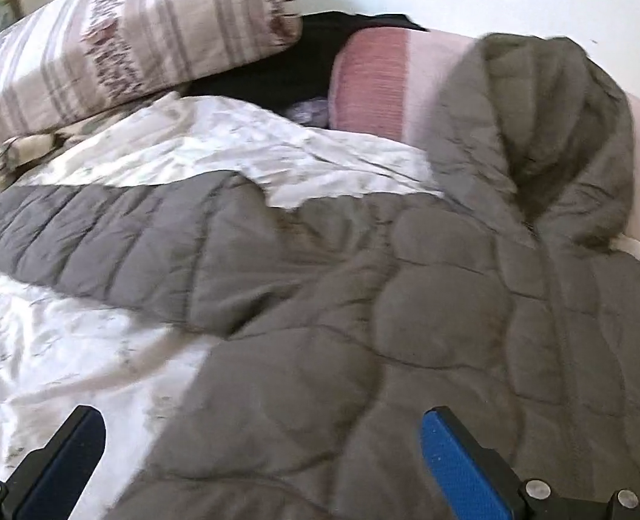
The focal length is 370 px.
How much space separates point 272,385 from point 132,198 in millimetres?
275

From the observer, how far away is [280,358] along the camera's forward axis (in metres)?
0.21

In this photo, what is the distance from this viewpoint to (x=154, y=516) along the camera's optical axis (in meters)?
0.13

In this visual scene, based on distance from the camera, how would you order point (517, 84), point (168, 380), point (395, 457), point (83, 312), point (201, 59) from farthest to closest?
point (201, 59), point (517, 84), point (83, 312), point (168, 380), point (395, 457)

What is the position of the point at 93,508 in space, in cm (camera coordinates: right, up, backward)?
(-12.3, -13.9, -14.6)

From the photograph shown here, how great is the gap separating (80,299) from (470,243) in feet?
1.15

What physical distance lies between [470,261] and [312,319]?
0.16 meters

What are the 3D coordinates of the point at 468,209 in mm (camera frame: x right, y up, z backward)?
(156, 55, -368)

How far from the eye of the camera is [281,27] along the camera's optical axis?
18.46 inches

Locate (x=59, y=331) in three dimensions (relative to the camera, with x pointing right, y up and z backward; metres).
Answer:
(-0.206, -0.053, -0.242)

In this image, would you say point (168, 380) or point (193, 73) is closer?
point (168, 380)

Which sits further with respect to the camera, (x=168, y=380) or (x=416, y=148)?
(x=416, y=148)

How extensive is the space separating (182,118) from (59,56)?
0.23 m

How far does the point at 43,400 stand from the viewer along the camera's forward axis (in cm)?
19.0

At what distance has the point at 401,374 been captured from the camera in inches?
8.22

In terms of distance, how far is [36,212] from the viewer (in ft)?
1.14

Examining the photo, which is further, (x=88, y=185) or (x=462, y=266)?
(x=88, y=185)

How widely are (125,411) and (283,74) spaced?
0.53 meters

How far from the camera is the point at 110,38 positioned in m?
0.41

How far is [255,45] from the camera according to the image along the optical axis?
0.49m

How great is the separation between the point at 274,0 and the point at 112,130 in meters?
0.30

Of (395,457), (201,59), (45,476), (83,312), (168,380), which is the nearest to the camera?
(45,476)

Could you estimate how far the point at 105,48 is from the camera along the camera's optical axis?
1.367 ft
